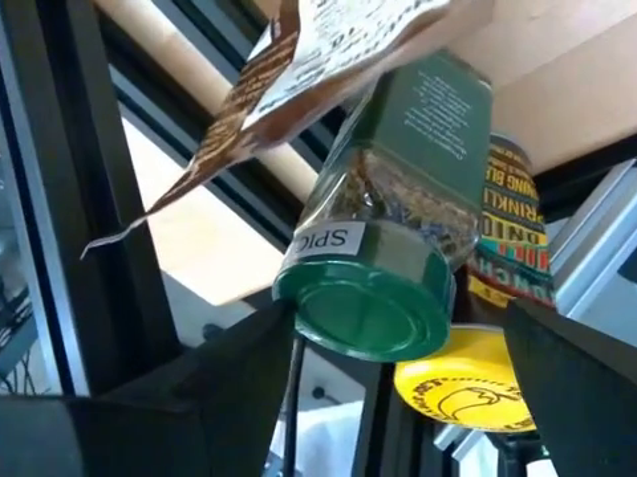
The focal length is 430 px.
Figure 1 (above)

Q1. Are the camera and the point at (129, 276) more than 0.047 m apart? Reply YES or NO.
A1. YES

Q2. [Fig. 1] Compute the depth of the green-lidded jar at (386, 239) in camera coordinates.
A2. Approx. 0.098 m

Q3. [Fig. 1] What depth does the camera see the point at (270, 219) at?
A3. Approx. 0.221 m

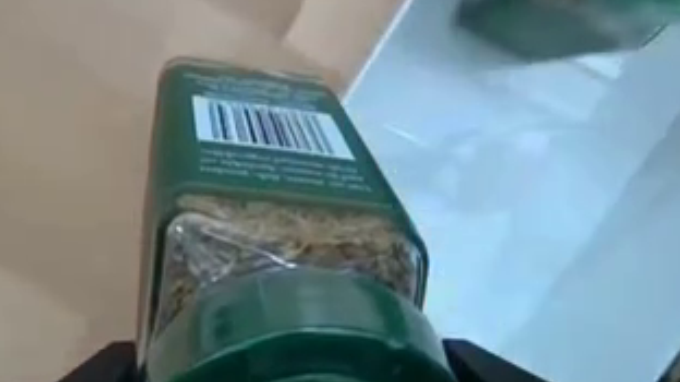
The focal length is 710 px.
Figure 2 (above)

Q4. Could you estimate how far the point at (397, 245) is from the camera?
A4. Approx. 0.108 m

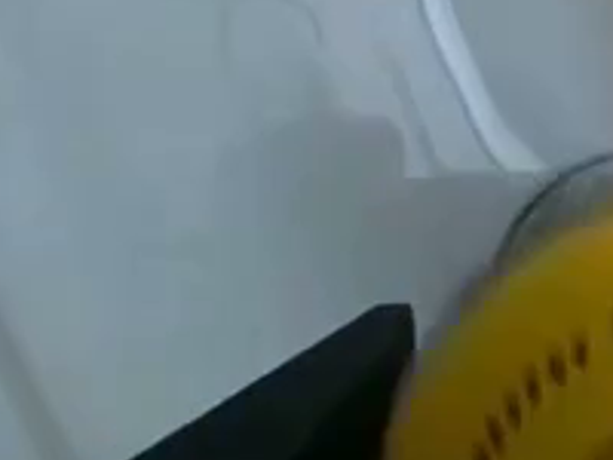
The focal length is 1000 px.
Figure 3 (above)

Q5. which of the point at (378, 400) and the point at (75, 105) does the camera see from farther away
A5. The point at (75, 105)

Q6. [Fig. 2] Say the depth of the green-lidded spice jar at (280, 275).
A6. Approx. 0.092 m

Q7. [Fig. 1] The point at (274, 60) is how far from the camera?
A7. Approx. 0.104 m

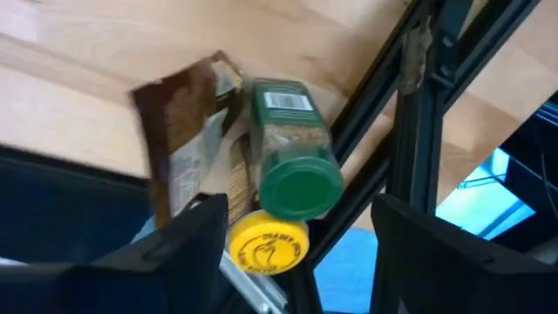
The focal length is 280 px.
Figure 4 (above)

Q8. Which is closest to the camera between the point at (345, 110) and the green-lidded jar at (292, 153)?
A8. The green-lidded jar at (292, 153)

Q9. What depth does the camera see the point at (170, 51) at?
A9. Approx. 0.199 m

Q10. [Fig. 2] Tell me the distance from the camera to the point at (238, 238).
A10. Approx. 0.100 m

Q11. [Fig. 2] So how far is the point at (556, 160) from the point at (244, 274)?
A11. Approx. 0.241 m

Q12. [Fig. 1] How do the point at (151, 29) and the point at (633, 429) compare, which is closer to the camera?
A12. The point at (633, 429)

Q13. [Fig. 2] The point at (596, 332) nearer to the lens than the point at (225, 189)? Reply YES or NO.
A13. NO

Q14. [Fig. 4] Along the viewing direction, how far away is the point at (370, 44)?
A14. Approx. 0.215 m

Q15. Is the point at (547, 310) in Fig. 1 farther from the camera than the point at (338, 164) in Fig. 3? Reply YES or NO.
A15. NO

